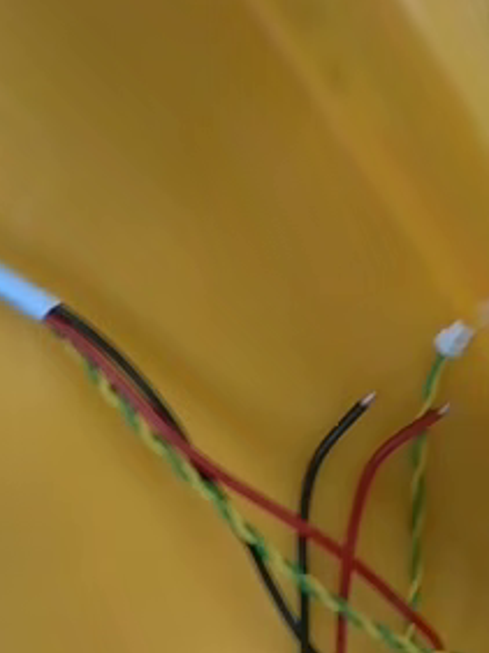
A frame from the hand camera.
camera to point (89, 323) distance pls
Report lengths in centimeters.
Roughly 15.1 centimetres.
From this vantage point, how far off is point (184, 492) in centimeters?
Roughly 15.7 centimetres.
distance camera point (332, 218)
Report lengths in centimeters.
Roughly 15.0 centimetres.
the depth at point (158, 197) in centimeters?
Roughly 14.9 centimetres.
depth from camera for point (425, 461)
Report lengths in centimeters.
Roughly 15.7 centimetres.
